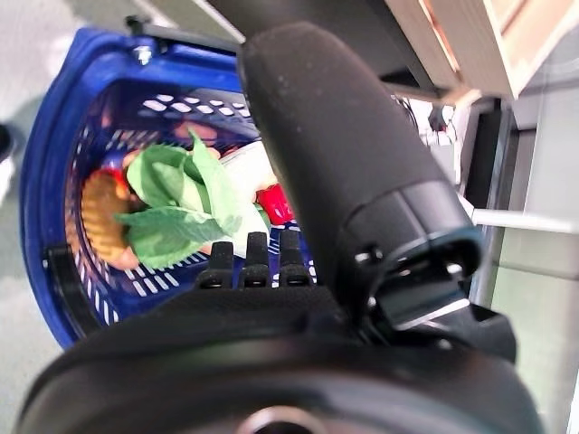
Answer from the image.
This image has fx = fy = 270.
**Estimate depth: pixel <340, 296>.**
0.06 metres.

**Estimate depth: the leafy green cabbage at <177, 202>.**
0.29 metres.

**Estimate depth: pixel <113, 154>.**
0.40 metres.

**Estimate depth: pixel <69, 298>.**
0.20 metres.

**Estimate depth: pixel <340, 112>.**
0.06 metres.

